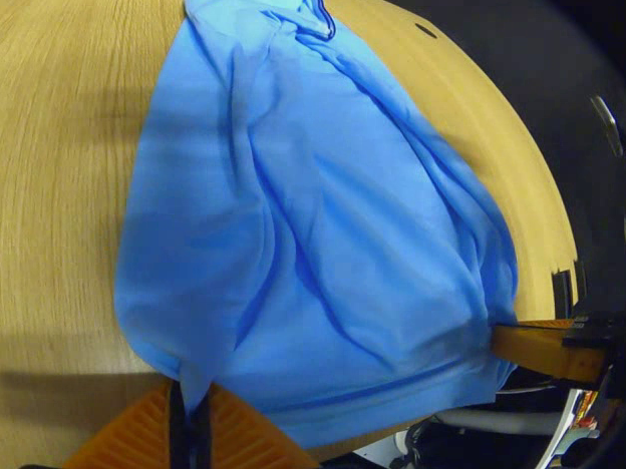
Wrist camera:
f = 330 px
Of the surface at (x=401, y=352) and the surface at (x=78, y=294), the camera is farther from the surface at (x=401, y=352).
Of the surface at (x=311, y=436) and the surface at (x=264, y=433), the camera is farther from the surface at (x=311, y=436).
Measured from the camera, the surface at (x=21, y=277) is 3.8 inches away.
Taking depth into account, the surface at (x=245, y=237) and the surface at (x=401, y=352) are 4.9 inches apart.
